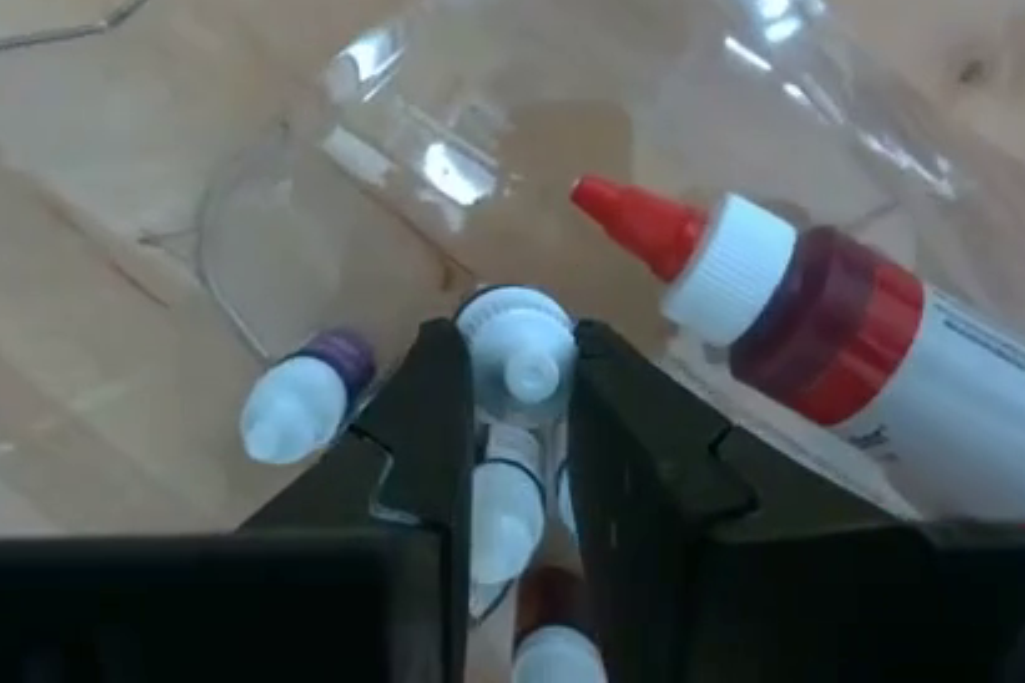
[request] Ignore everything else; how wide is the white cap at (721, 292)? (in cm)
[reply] 1.5 centimeters.
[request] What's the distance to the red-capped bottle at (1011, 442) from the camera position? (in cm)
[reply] 13.9 centimeters.
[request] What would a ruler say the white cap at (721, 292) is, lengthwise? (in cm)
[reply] 2.6 centimeters.
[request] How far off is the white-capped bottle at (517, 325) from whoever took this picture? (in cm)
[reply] 10.1 centimeters.
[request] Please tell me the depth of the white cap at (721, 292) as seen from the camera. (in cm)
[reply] 14.7 centimeters.
